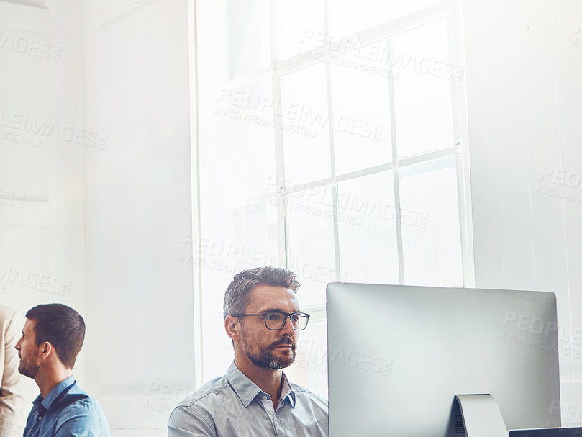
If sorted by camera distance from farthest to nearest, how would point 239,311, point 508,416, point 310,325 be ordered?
1. point 310,325
2. point 239,311
3. point 508,416

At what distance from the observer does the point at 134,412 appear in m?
4.45

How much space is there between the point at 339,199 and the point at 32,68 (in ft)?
7.10

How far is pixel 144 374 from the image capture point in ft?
14.6

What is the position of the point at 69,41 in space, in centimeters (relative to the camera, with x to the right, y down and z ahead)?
(-122, -97, 524)

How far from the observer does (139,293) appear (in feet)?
15.0

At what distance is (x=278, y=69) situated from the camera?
412 centimetres

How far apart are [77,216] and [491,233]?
2825 millimetres

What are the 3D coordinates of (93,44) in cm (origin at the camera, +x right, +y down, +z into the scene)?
(-106, -93, 514)

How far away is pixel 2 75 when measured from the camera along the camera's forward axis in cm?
499

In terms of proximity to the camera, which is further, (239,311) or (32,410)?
(32,410)

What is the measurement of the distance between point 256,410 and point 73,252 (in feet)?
9.22

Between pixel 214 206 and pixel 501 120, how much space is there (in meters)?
1.69

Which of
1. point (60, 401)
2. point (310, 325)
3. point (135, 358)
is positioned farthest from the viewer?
point (135, 358)

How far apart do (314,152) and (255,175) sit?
0.41 metres

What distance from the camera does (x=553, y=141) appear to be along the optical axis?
2745 millimetres

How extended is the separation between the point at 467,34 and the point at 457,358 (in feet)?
4.82

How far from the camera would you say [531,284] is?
2760mm

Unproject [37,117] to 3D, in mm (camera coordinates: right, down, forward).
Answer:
(-1356, -537, 5077)

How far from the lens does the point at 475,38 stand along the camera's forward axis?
119 inches

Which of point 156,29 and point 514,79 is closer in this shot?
point 514,79

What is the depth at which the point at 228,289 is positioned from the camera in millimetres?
2597
